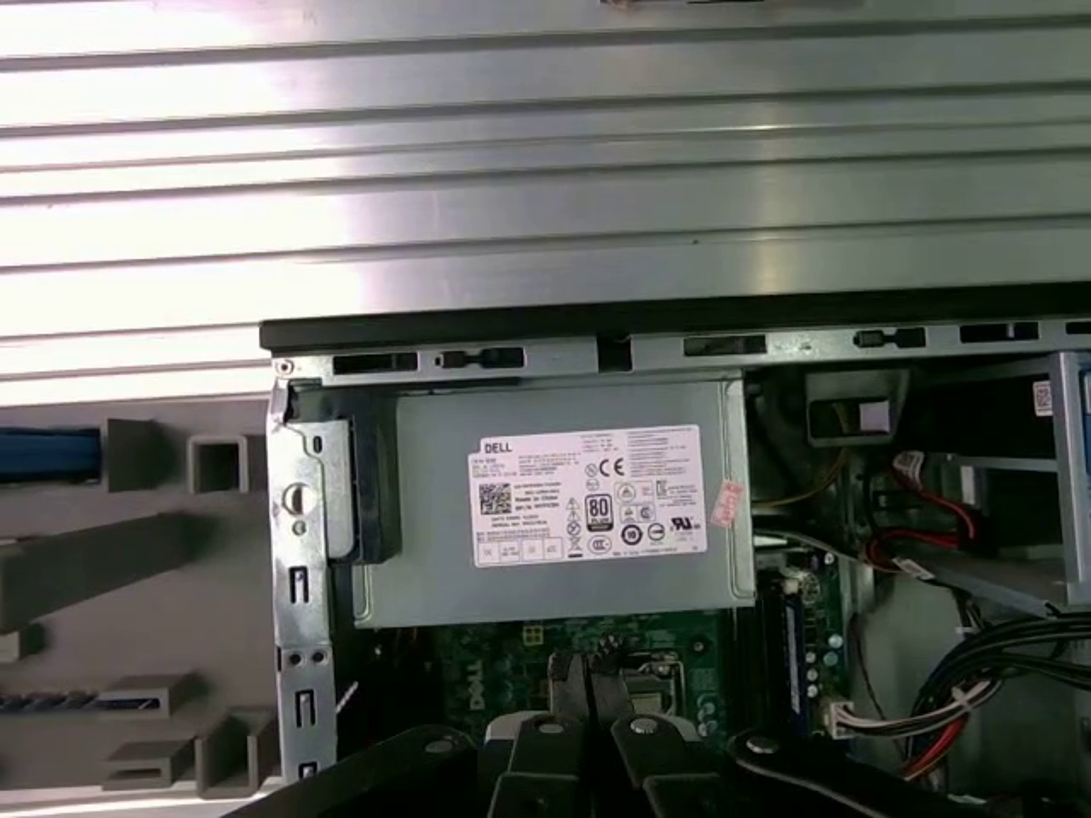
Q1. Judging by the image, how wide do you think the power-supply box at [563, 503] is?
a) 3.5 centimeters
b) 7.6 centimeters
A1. b

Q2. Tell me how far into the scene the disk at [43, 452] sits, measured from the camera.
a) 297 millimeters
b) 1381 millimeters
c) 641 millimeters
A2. a

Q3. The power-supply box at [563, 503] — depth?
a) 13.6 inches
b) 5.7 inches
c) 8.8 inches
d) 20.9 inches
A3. c

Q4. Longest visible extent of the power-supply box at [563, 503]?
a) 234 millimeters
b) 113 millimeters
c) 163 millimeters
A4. b

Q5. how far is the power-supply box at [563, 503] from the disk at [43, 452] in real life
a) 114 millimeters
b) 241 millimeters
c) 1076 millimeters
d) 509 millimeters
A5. b

